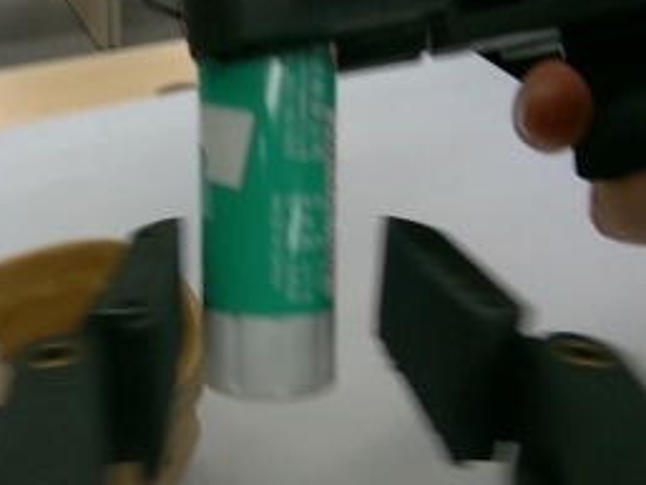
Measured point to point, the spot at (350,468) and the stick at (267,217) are 153 millimeters apart.
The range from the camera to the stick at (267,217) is 90 millimeters.
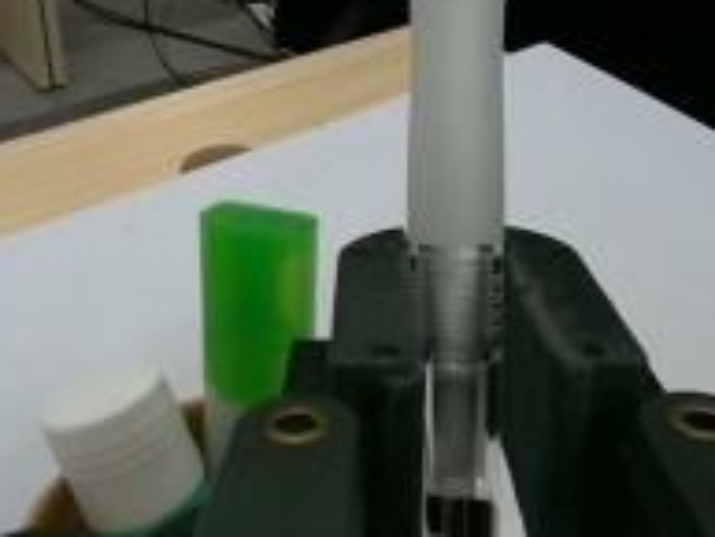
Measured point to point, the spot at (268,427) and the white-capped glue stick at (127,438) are 94 millimeters apart.
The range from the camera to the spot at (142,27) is 1923 millimeters.
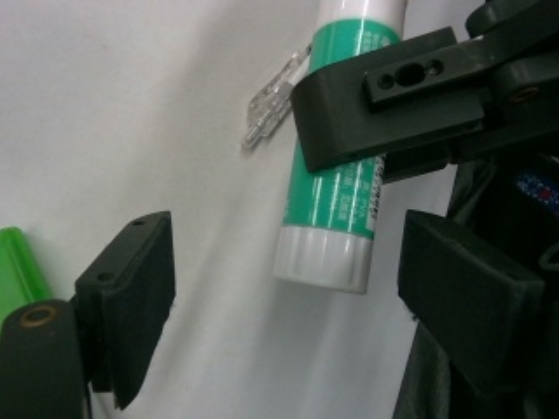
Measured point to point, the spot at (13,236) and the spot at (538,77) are 161 millimeters apart.
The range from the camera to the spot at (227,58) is 186 millimeters.
